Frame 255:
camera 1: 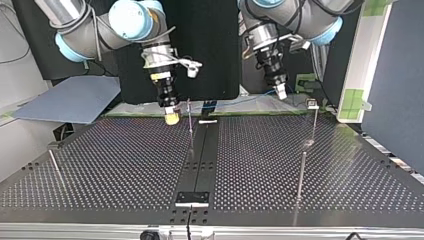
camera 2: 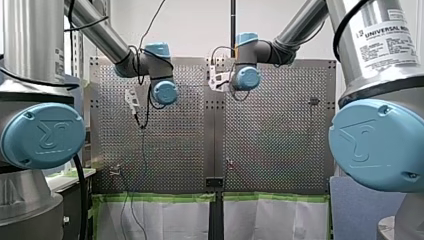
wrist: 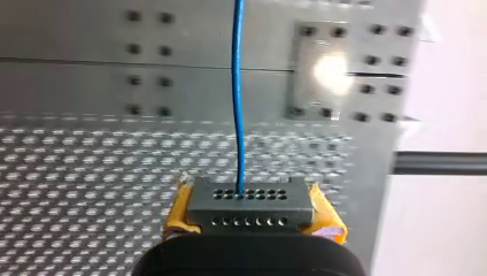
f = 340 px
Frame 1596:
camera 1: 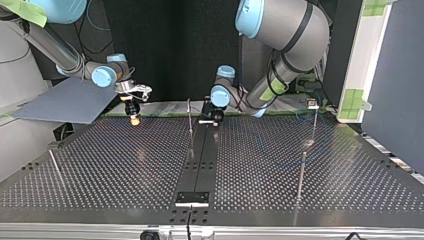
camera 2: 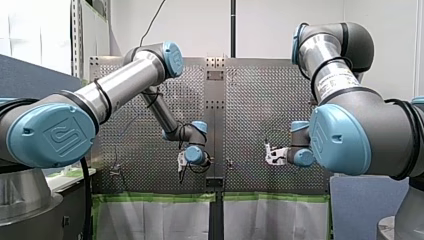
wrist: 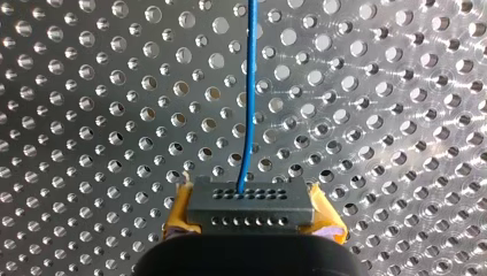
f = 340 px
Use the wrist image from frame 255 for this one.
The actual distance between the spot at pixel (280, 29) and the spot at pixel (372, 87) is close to 115 millimeters.
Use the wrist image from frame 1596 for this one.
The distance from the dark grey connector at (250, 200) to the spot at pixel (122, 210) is 160 millimeters.
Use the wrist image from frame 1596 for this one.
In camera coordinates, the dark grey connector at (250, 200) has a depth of 116 millimeters.
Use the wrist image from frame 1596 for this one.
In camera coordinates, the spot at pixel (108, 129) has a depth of 228 millimeters.
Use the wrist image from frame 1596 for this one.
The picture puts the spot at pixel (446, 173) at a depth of 217 millimeters.
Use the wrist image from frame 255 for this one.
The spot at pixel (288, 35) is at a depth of 348 millimeters.
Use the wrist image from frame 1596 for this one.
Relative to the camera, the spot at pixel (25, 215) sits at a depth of 255 millimeters.
